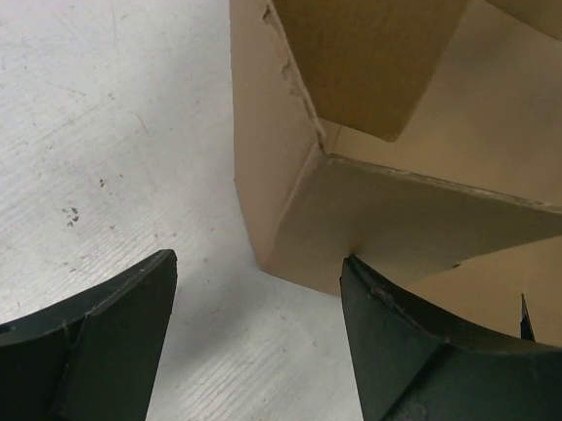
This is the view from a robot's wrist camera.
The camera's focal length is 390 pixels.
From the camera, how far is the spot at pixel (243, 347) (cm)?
23.3 centimeters, roughly.

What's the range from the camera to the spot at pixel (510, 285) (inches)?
I'd estimate 11.6 inches.

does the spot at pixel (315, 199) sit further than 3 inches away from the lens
yes

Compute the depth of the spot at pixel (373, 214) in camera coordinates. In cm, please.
It's 11.8 centimeters away.

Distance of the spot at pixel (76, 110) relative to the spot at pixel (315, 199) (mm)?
Looks like 191 millimeters.

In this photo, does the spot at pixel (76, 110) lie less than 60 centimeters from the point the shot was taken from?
yes

